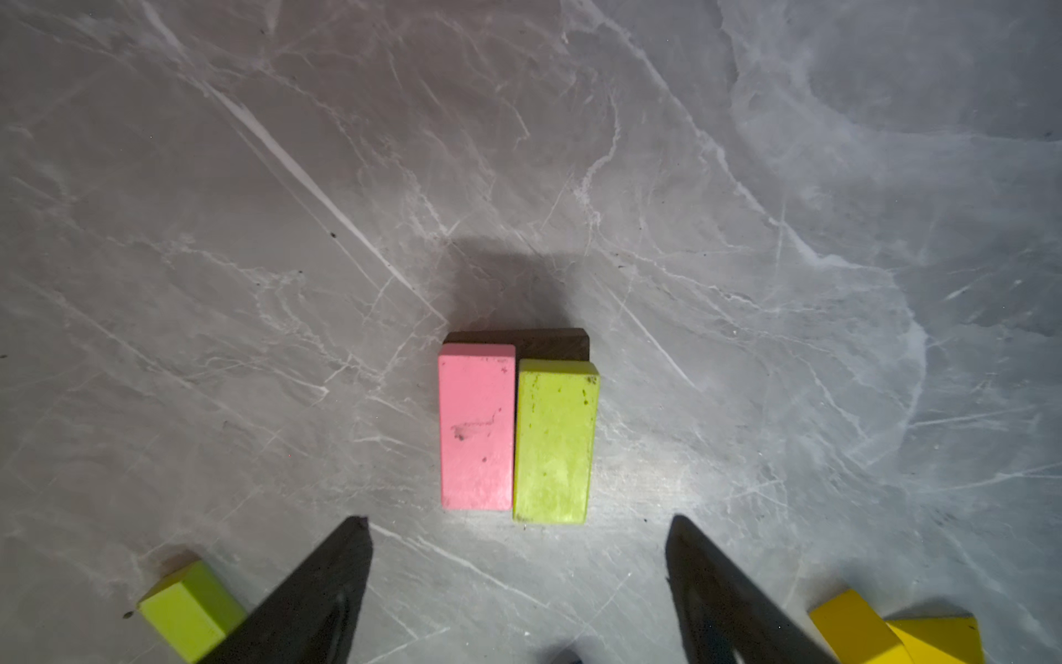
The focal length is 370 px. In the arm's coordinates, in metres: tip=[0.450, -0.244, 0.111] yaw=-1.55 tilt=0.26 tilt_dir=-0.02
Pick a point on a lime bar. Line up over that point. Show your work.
Lime bar: pixel (558, 385)
Where the gripper would land: (512, 437)
Error right in the image ≈ 0.017 m
Error up in the image ≈ 0.020 m
Image right, in the arm's axes = (cos(yaw), sin(yaw)) = (cos(-1.55), sin(-1.55)) = (0.021, -1.000)
Image up, in the arm's axes = (-sin(yaw), cos(yaw)) = (1.000, 0.021)
Move = error right × image right + error up × image up = 0.017 × (0.021, -1.000) + 0.020 × (1.000, 0.021) = (0.020, -0.017) m
Goal = tip + move = (0.450, -0.244) + (0.020, -0.017) = (0.470, -0.261) m
Distance to move = √(0.020² + (-0.017)²) = 0.026 m
Lined up to begin with (within 0.02 m)? 0.026 ≥ 0.02, so no
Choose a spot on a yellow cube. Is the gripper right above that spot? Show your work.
Yellow cube: pixel (189, 607)
Where the gripper would land: (512, 437)
Error right in the image ≈ -0.170 m
Error up in the image ≈ -0.107 m
Image right, in the arm's axes = (cos(yaw), sin(yaw)) = (cos(-1.55), sin(-1.55)) = (0.021, -1.000)
Image up, in the arm's axes = (-sin(yaw), cos(yaw)) = (1.000, 0.021)
Move = error right × image right + error up × image up = -0.170 × (0.021, -1.000) + (-0.107) × (1.000, 0.021) = (-0.111, 0.168) m
Goal = tip + move = (0.450, -0.244) + (-0.111, 0.168) = (0.339, -0.076) m
Distance to move = √((-0.111)² + 0.168²) = 0.201 m
Lined up (within 0.02 m)? 0.201 ≥ 0.02, so no
